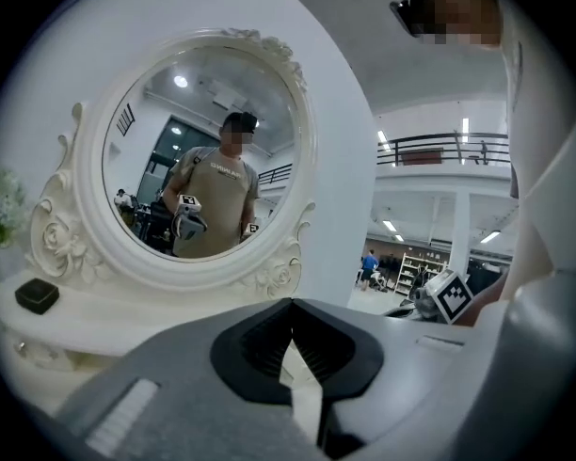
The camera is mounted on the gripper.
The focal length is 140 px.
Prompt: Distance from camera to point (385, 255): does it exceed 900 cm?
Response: no

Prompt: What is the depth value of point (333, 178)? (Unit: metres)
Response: 0.53 m

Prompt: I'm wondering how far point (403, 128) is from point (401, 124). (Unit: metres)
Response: 0.13 m

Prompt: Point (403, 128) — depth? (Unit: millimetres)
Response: 2873 mm

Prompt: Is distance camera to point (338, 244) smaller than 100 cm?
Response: yes

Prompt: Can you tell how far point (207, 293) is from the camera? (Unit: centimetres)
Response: 27 cm

